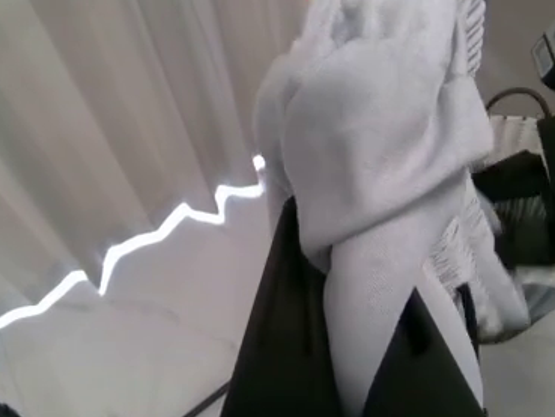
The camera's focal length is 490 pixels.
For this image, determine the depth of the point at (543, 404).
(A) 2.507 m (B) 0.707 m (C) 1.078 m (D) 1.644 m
C
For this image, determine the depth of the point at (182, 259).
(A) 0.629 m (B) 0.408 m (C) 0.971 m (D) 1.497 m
D
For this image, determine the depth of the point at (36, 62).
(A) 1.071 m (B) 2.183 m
A
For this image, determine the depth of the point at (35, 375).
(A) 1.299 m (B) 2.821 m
A
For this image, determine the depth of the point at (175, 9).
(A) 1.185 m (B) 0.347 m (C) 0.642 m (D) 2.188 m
A
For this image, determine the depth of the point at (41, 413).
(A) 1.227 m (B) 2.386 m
A
